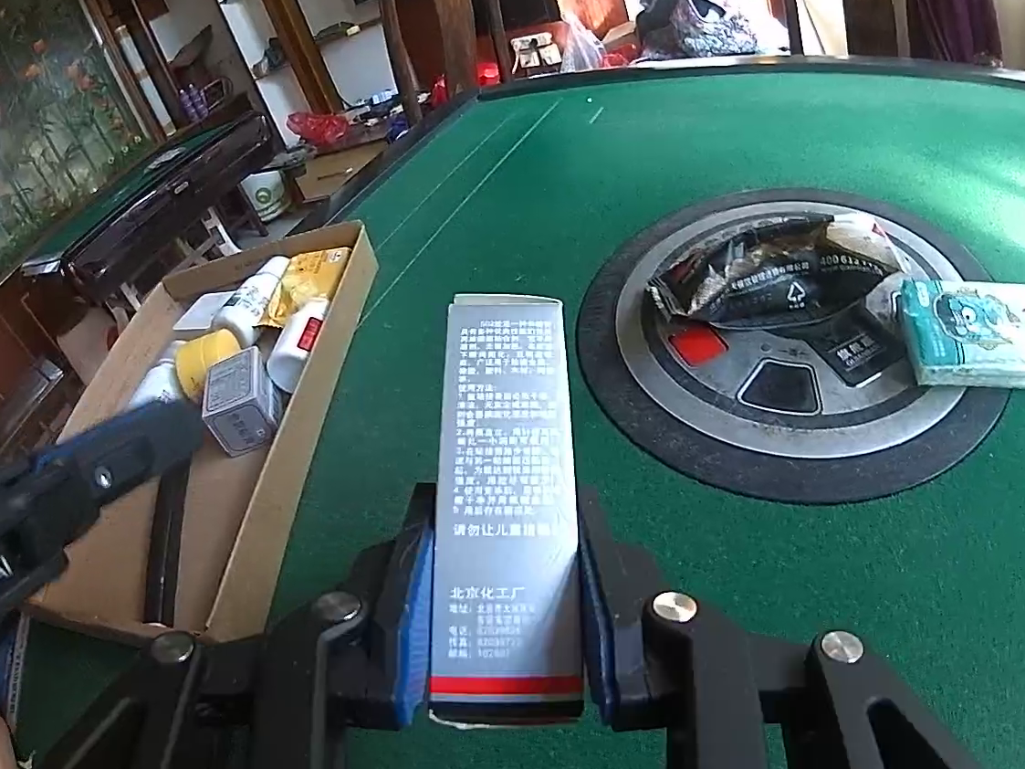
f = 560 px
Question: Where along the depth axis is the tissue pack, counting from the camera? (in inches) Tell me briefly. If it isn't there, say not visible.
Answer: Estimated at 6.9 inches.

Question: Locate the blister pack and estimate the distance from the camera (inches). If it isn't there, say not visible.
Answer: not visible

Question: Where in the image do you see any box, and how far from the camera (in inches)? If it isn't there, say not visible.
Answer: <293, 467>, 10.1 inches

